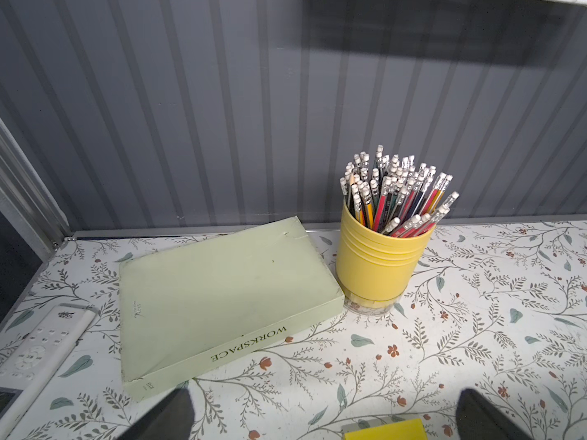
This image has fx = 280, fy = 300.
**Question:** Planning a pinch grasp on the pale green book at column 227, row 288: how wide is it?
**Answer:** around 18 cm

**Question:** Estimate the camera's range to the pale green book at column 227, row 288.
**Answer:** around 38 cm

